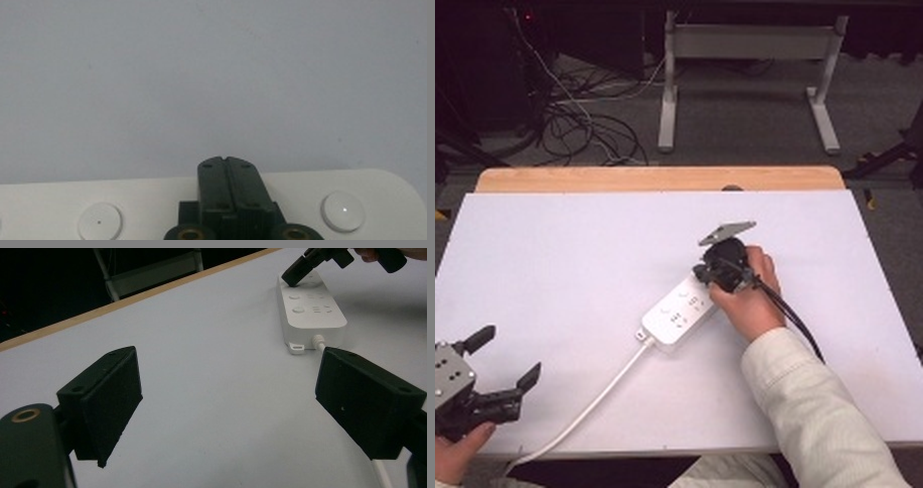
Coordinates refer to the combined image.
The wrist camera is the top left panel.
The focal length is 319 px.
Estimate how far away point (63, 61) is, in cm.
18.1
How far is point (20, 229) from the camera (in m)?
0.106
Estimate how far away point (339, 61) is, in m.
0.182
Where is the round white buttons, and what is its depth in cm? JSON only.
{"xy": [100, 225], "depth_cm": 10.6}
